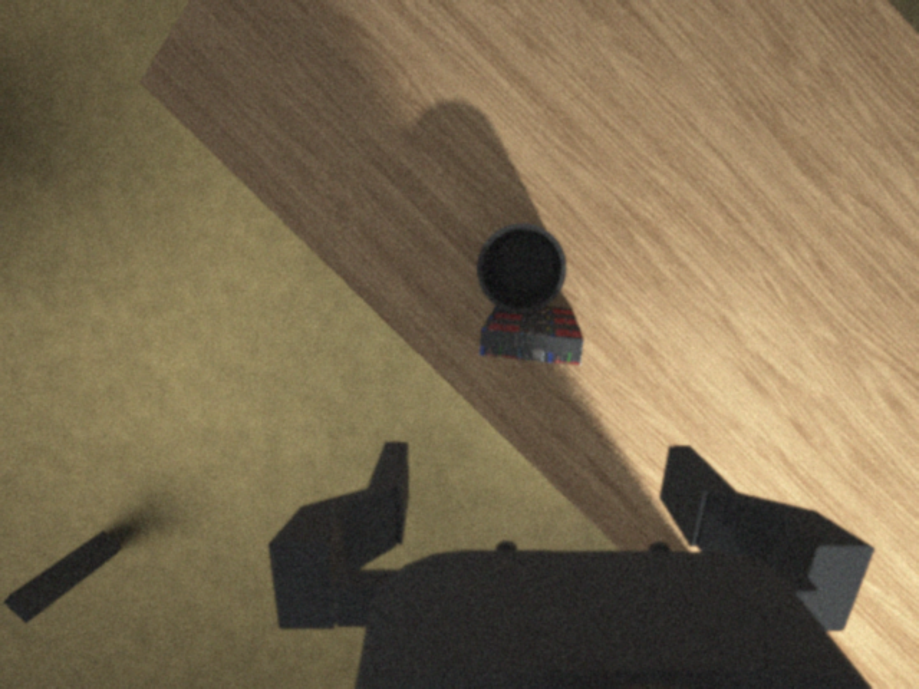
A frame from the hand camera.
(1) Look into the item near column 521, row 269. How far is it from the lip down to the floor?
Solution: Approximately 0.093 m.
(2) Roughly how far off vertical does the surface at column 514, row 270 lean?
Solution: Approximately 90 deg.
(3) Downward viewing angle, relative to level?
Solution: Approximately 74 deg.
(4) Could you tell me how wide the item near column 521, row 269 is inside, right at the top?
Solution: Approximately 0.070 m.
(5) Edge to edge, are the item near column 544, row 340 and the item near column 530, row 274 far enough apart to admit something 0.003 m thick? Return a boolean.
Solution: True
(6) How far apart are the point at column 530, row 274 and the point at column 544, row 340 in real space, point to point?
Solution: Approximately 0.155 m.
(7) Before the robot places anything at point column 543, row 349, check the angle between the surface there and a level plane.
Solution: Approximately 0 deg.
